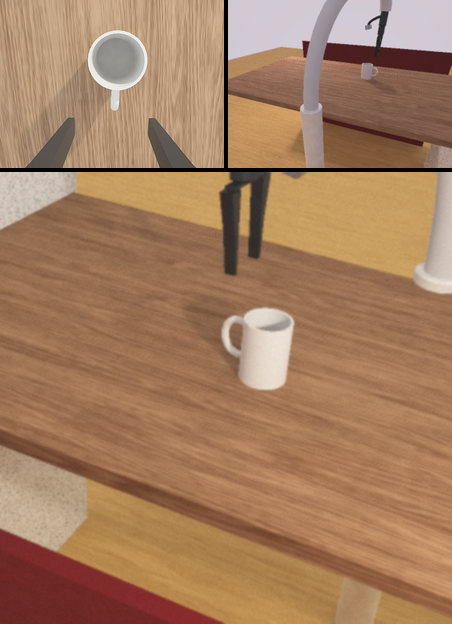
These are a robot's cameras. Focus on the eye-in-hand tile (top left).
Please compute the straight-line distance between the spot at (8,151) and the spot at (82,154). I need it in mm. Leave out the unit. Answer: 132
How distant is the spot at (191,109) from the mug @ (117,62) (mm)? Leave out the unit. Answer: 150
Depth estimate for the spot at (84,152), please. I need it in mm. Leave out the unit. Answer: 324
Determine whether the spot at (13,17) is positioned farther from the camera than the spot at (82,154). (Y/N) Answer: N
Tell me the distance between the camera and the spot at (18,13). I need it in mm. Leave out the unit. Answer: 280
